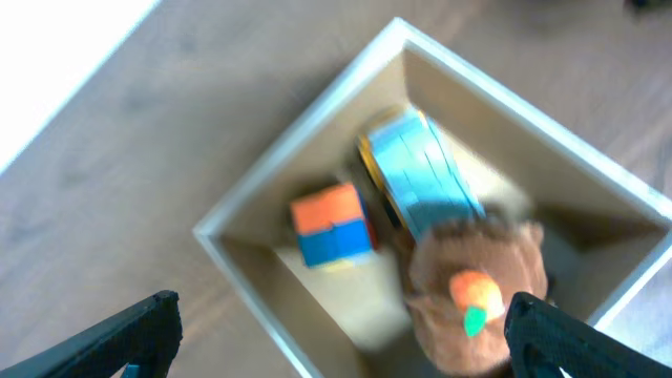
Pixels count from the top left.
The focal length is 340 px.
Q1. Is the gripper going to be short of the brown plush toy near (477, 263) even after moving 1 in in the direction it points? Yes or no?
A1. Yes

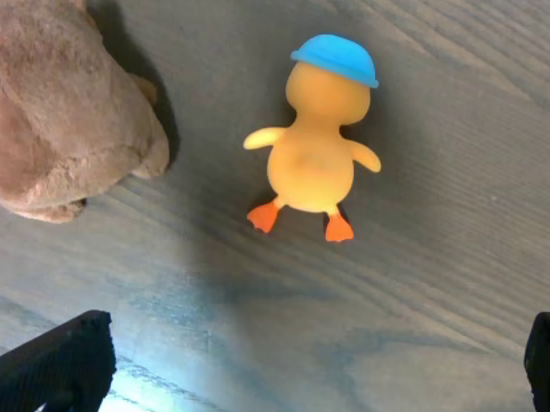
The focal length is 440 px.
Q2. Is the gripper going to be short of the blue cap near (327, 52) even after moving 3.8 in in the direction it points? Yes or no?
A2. Yes

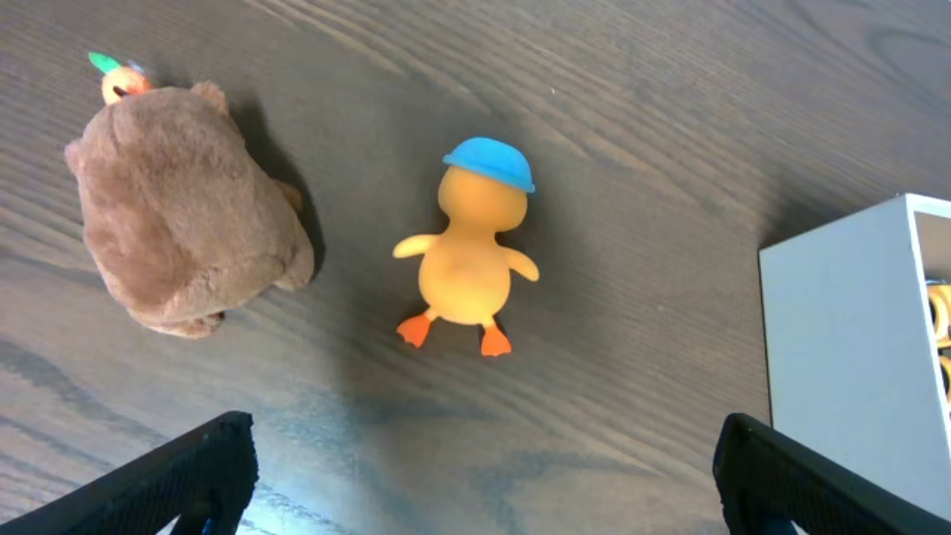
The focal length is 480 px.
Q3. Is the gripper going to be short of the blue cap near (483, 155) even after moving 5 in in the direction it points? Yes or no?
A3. Yes

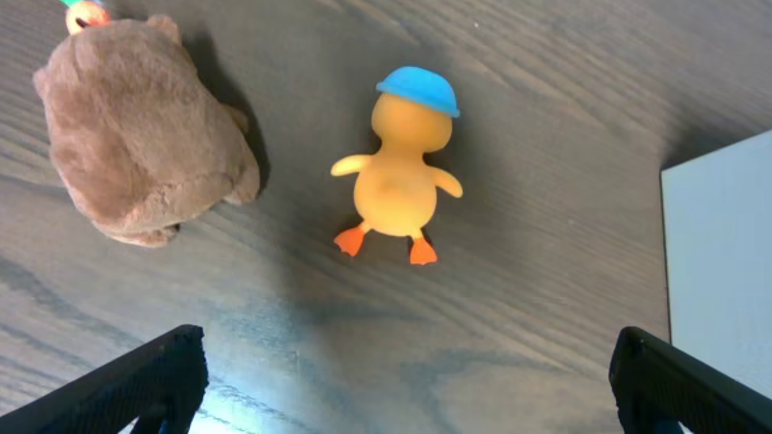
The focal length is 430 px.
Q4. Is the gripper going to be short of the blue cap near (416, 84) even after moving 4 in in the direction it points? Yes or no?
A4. Yes

